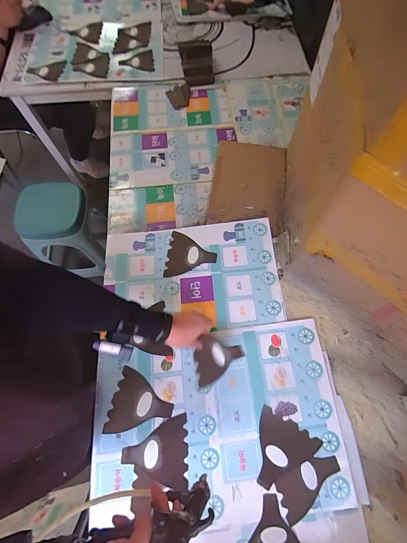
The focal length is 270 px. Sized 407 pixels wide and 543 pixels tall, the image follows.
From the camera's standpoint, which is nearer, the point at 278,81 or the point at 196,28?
the point at 278,81

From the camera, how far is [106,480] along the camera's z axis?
1.747ft

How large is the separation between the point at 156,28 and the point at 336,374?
1.490 m

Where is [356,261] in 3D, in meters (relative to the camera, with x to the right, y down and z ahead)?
(0.279, -0.016, 0.456)

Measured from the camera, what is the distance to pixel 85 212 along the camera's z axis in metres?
1.263

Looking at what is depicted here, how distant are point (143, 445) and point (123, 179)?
2.421 feet

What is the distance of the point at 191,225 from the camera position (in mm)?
774

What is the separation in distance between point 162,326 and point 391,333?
46.1 cm

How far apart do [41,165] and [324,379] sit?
74.02 inches

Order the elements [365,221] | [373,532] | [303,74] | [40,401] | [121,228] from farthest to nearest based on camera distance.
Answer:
1. [303,74]
2. [121,228]
3. [373,532]
4. [365,221]
5. [40,401]

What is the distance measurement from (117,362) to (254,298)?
35.5 centimetres

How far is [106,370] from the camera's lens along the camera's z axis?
621mm

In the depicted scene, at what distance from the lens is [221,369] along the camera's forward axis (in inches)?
23.72

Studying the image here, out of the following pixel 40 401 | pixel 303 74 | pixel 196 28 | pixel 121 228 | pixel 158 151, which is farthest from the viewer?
pixel 196 28

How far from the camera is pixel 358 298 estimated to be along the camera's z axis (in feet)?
1.682

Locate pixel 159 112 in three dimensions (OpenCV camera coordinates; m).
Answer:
(-0.152, -0.568, 1.004)

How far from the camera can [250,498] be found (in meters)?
0.502

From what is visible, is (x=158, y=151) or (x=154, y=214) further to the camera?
(x=158, y=151)

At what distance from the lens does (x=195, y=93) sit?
3.390 ft

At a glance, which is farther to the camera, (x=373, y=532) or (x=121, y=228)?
(x=121, y=228)

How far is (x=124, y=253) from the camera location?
0.755m

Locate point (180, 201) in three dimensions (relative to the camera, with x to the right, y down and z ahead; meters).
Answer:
(-0.064, -0.212, 0.832)

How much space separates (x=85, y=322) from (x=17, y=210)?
0.996 m
